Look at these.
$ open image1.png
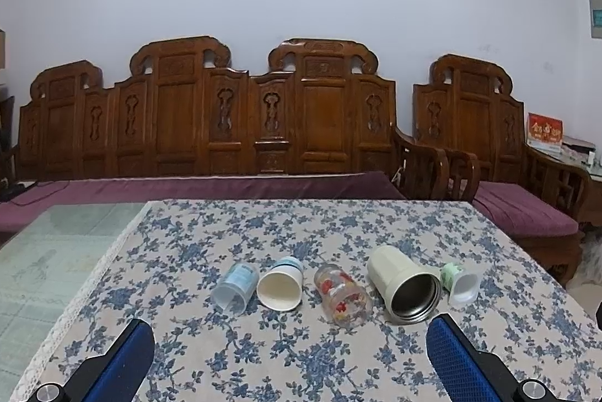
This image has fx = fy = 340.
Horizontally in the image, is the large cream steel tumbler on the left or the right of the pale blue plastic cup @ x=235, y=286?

right

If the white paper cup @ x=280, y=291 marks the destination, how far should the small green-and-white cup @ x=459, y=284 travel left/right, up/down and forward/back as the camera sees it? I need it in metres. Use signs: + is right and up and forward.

(-0.309, -0.002, -0.003)

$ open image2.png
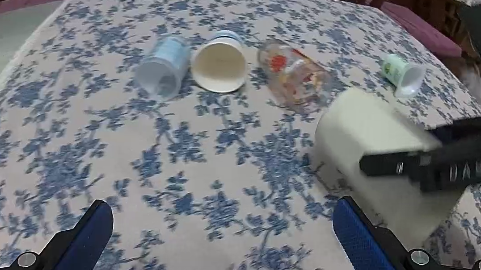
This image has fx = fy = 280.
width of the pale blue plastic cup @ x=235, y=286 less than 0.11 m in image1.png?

Yes

